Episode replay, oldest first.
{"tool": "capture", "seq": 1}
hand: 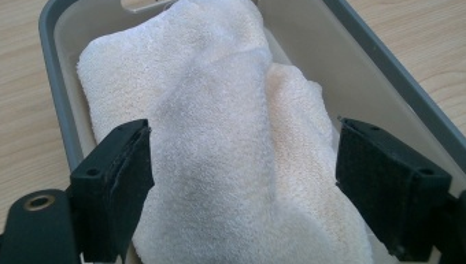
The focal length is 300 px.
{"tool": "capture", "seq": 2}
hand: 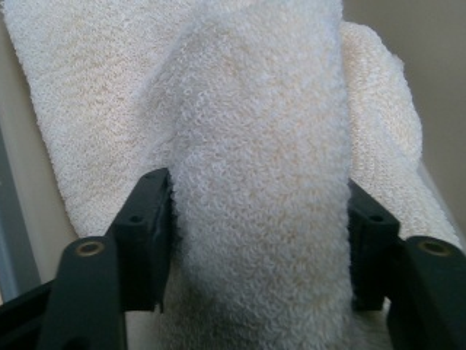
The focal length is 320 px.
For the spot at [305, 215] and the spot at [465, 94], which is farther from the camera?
The spot at [465, 94].
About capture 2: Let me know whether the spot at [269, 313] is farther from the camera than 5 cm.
Yes.
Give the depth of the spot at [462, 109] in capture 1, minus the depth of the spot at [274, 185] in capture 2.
20 cm.
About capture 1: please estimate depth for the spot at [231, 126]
Roughly 14 cm.
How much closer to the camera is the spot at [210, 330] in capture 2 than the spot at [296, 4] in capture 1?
16 cm.
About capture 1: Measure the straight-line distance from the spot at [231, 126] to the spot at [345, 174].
Roughly 6 cm.
